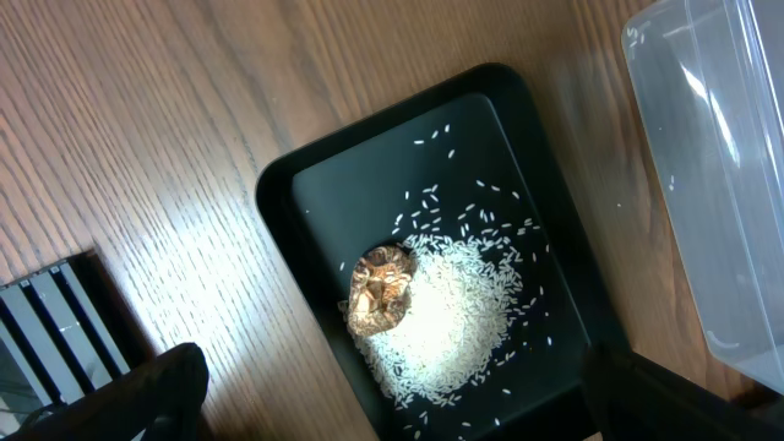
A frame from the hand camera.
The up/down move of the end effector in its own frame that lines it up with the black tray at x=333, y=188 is 0.032 metres down.
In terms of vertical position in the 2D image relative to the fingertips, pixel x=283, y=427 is further down.
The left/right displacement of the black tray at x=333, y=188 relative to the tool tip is 0.043 metres left.
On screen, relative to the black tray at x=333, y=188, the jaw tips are lower.
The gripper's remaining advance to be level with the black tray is 0.195 metres.
